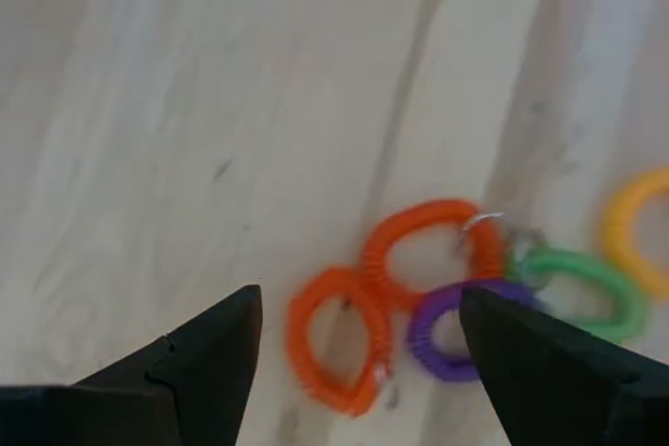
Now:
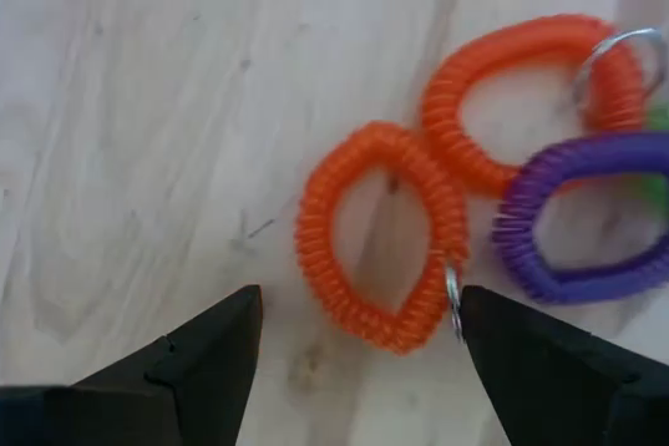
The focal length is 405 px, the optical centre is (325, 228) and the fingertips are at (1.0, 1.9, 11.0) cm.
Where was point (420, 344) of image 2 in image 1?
[366, 411]
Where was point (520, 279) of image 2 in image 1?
[426, 366]
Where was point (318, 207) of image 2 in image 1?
[297, 320]
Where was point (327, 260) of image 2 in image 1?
[303, 354]
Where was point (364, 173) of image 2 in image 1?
[326, 299]
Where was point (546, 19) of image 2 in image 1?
[437, 201]
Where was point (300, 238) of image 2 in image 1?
[286, 340]
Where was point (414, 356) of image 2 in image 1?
[362, 421]
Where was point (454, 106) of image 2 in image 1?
[381, 258]
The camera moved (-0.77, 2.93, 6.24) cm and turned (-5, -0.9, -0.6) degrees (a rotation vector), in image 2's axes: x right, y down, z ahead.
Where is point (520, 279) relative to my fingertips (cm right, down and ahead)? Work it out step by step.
Match in image 1: (426, 366)
Lens distortion: small
Without the rotation = (426, 366) rotated by (5, 0.9, 0.6) degrees = (429, 329)
Shift in x = 429 - 520 = -91 px
Pixels from centre = 429 - 325 = 104 px
Depth = (focal length * move right - pixels from centre * move ahead) / shift = (405 * (-0.77) - 104 * 6.24) / (-91) = (-311.85 - 648.96) / (-91) = -960.81 / (-91) = 10.6 cm
Right of the camera = (x - centre x) * depth / focal length = (520 - 325) * 10.6 / 405 = 5.1 cm
Down from the camera = (y - centre y) * depth / focal length = (279 - 228) * 10.6 / 405 = 1.3 cm
Offset = (right, down, depth) - fingertips = (5.1, 1.3, 10.6) - (1.0, 1.9, 11.0) = (4.1, -0.6, -0.4) cm
If I closed now, would that point be between the fingertips? maybe
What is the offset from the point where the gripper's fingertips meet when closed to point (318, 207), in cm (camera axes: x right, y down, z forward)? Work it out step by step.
Match in image 1: (297, 320)
Lens distortion: small
Without the rotation = (297, 320) rotated by (5, 0.9, 0.6) degrees = (303, 283)
Shift in y = 283 - 207 = 76 px
Pixels from centre = 283 - 228 = 55 px
Depth = (focal length * move down - pixels from centre * move ahead) / shift = (405 * 2.93 - 55 * 6.24) / 76 = (1186.65 - 343.2) / 76 = 843.45 / 76 = 11.1 cm
Right of the camera = (x - centre x) * depth / focal length = (318 - 325) * 11.1 / 405 = -0.2 cm
Down from the camera = (y - centre y) * depth / focal length = (207 - 228) * 11.1 / 405 = -0.6 cm
Offset = (right, down, depth) - fingertips = (-0.2, -0.6, 11.1) - (1.0, 1.9, 11.0) = (-1.2, -2.5, 0.1) cm
If I closed now, would that point be between the fingertips? no
